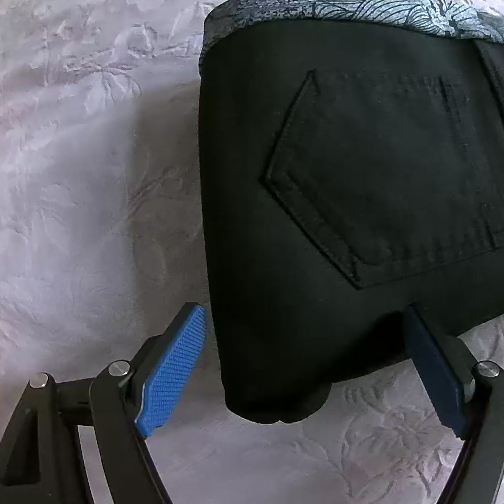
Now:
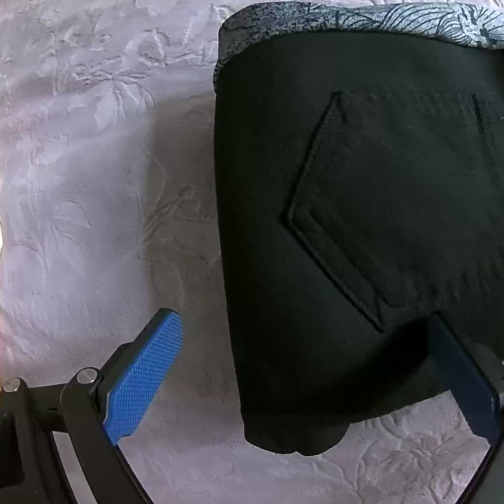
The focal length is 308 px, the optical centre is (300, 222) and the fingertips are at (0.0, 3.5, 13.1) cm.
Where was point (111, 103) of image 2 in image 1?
[99, 92]
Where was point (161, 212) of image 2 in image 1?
[145, 190]
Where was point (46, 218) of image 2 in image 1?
[33, 200]
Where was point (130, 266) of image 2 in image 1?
[114, 243]
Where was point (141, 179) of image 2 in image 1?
[126, 159]
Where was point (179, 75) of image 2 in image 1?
[165, 65]
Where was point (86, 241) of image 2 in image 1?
[71, 221]
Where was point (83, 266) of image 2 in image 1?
[67, 246]
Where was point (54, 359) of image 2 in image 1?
[37, 342]
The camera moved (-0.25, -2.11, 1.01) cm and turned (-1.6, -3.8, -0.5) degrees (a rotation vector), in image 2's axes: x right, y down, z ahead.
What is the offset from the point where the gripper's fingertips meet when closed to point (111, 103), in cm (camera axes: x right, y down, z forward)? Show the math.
Same point in image 1: (99, 92)
Lens distortion: too large to triangulate
Depth by eye ≈ 19.3 cm
Right of the camera ≈ -14.7 cm
Down from the camera ≈ -9.2 cm
From the fingertips = (right, down, depth) − fingertips = (-14.7, -9.2, 19.3) − (0.0, 3.5, 13.1) = (-14.7, -12.7, 6.2) cm
Is that point where the fingertips would close? no
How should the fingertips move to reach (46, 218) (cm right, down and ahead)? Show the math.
Same point in image 1: (33, 200)
Lens distortion: too large to triangulate
Depth by eye ≈ 18.0 cm
Right of the camera ≈ -20.0 cm
Down from the camera ≈ -0.3 cm
From the fingertips = (right, down, depth) − fingertips = (-20.0, -0.3, 18.0) − (0.0, 3.5, 13.1) = (-20.0, -3.8, 4.9) cm
Is that point where the fingertips would close? no
